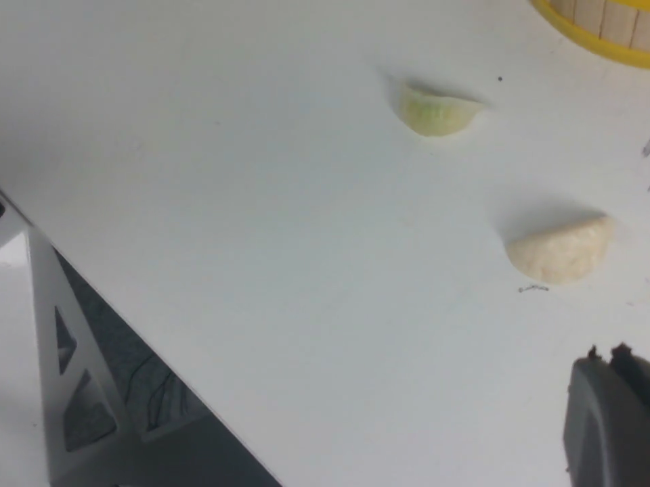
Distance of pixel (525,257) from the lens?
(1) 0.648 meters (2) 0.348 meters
2
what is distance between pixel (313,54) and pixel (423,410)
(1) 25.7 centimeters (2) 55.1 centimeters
1
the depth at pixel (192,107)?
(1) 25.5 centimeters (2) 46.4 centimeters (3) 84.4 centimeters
2
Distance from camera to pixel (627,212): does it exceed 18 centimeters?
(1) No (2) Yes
2
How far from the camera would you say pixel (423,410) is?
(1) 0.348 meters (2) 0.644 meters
1
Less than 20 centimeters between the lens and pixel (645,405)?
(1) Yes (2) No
1
